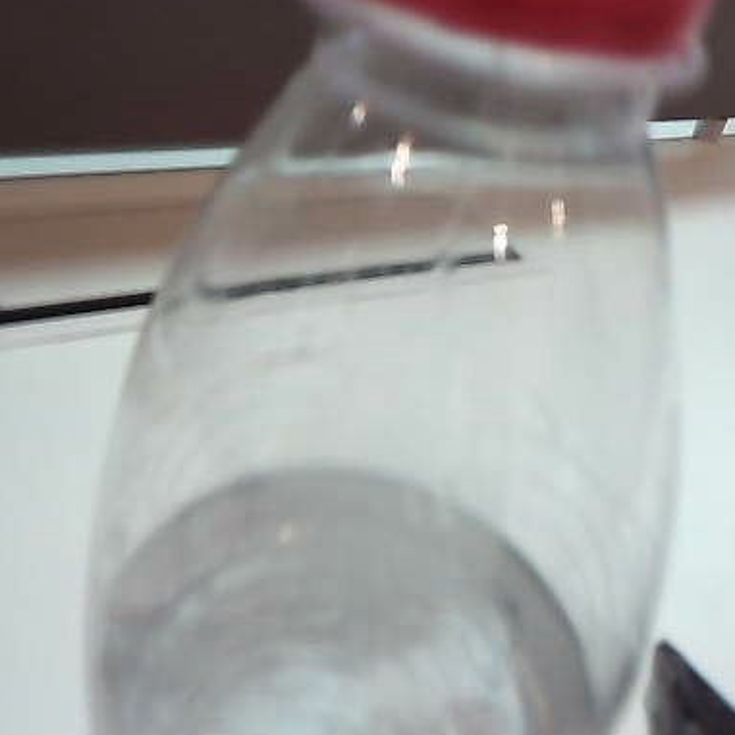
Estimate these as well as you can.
Measured left/right from the fingertips, the bottle at (382, 523) sits 7 millimeters to the right.
The remaining forward travel before the fingers are even with the bottle at (382, 523) is 178 millimeters.
